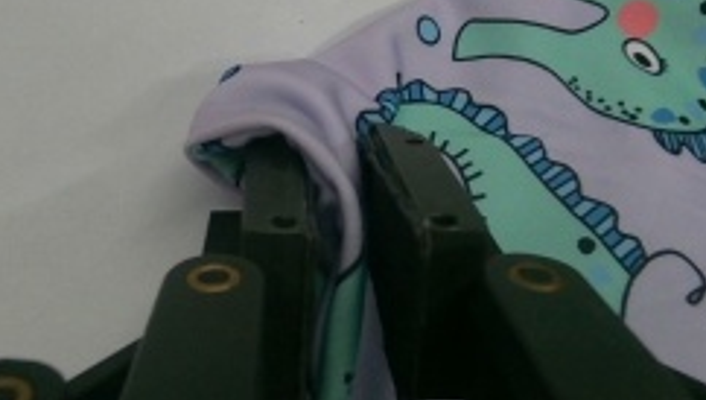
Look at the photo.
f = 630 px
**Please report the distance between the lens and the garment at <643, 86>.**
~4.6 inches.

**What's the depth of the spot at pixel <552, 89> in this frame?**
~4.4 inches.

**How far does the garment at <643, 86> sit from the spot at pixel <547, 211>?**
~1.4 inches.

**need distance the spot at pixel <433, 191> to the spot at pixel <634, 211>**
~1.7 inches.

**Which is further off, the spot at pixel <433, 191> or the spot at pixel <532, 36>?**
The spot at pixel <532, 36>.

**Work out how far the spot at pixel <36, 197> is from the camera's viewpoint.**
~3.9 inches.

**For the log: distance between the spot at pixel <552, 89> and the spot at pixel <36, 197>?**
~3.5 inches.

